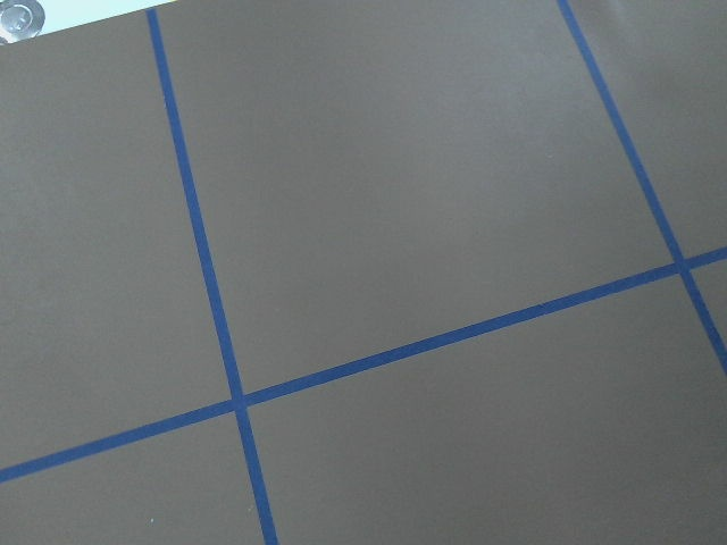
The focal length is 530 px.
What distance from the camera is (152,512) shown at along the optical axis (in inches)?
16.30

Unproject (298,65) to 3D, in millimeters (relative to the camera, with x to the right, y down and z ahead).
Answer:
(-63, -202, 508)

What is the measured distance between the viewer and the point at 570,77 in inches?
20.02

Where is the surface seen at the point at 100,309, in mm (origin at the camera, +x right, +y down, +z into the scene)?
(-225, 30, 451)

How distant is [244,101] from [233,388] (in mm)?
266

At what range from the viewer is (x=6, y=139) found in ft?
1.60

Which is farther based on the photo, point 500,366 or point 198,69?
point 198,69

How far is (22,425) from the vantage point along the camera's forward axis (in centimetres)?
42.8

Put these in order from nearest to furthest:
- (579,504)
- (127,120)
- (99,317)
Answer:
(579,504)
(99,317)
(127,120)

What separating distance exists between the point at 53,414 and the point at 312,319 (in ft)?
0.74

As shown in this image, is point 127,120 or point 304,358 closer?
point 304,358

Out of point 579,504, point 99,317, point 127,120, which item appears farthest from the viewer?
point 127,120

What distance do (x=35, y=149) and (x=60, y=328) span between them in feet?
0.57

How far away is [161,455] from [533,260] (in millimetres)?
353

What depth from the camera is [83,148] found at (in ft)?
1.59

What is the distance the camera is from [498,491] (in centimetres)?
42.2

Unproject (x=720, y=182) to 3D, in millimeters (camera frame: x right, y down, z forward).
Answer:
(332, -86, 488)

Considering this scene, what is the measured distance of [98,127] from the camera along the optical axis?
491mm

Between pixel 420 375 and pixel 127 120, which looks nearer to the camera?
pixel 420 375

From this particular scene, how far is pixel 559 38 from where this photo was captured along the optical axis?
518 mm

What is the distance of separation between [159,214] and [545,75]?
386mm

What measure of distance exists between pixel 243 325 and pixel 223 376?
4.5 cm

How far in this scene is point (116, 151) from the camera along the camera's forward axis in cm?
48.5
